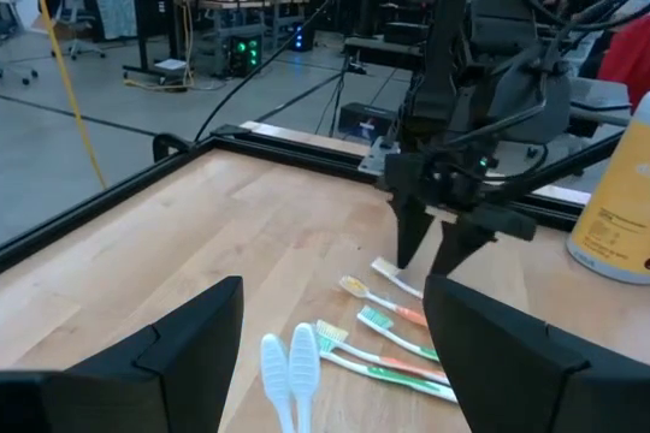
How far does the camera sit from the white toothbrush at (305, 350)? 16.8 cm
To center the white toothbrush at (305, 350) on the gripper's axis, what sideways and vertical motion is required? left by 0.6 cm and down by 5.5 cm
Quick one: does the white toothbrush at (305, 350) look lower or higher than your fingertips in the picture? lower
